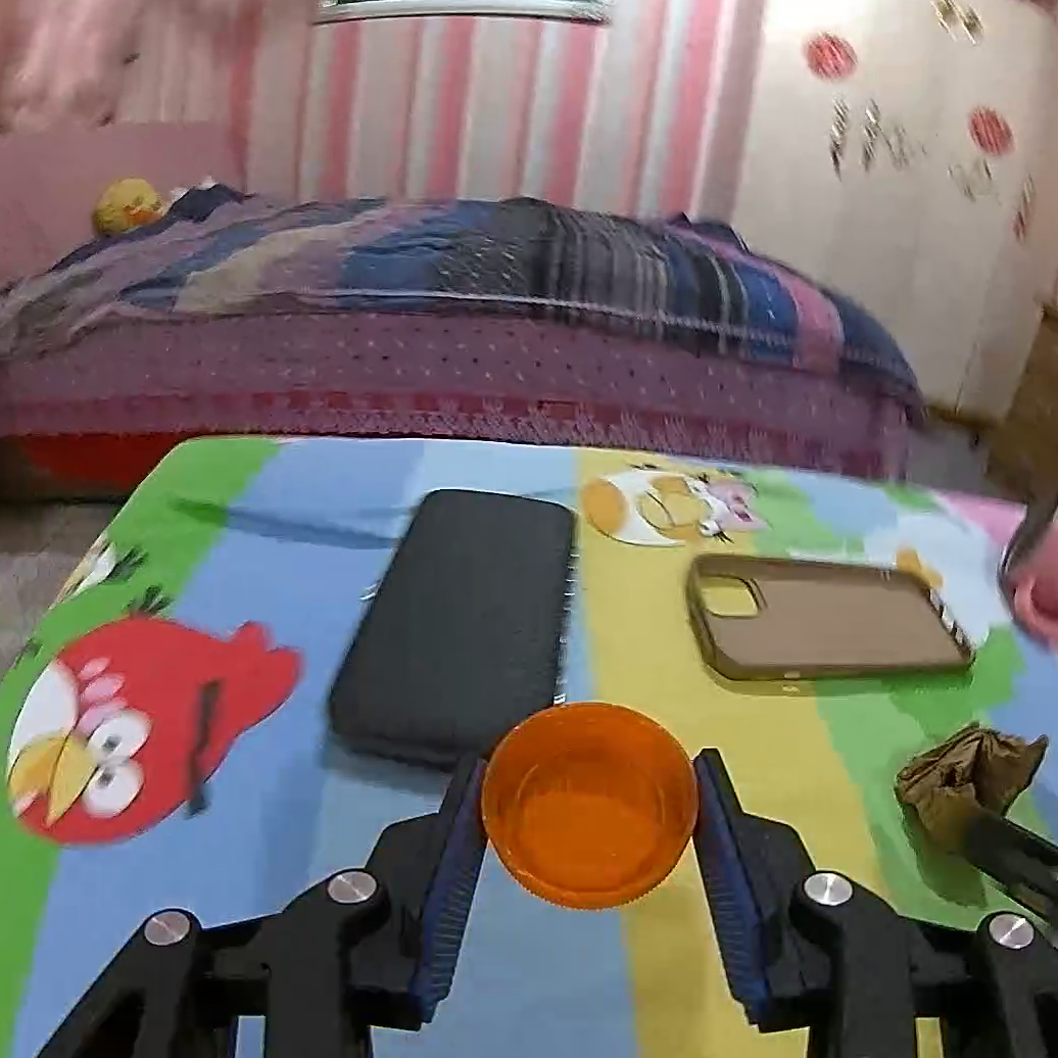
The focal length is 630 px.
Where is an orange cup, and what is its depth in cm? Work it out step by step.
Position in the image: (589, 794)
Endpoints: (481, 805), (696, 805)
Size in pixels = 696 − 481 = 215 px
Actual size ≈ 3.7 cm
Depth = focal length × actual size / size in pixels = 630 × 3.7 / 215 = 10.8 cm
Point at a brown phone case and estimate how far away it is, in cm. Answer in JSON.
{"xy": [828, 618], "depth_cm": 29.3}
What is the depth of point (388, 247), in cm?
94.1
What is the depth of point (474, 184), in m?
2.34
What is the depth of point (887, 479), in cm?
105.5
